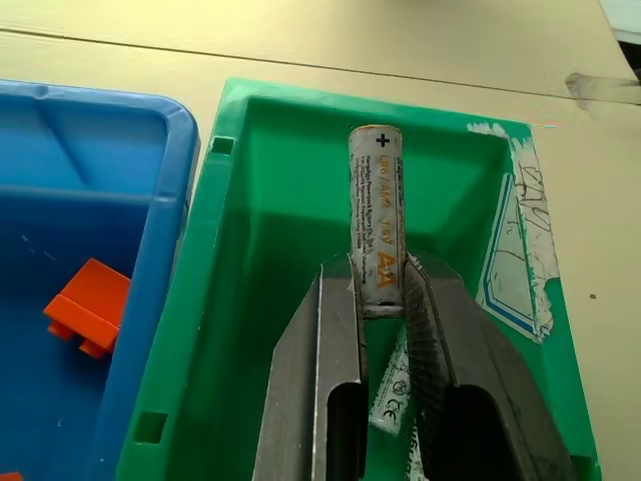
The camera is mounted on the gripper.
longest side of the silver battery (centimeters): 5
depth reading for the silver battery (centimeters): 9
